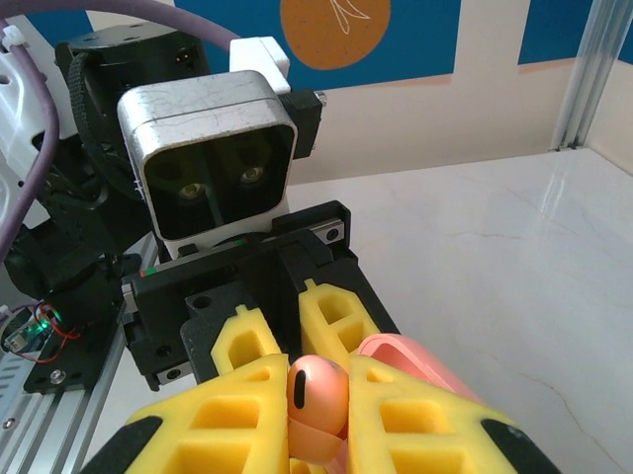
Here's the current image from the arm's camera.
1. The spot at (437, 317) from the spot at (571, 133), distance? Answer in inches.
21 inches
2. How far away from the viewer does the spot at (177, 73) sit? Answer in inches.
7 inches
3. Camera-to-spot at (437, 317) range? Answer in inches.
16 inches
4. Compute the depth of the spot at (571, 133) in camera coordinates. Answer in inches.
28 inches
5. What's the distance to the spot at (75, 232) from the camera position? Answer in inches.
10 inches
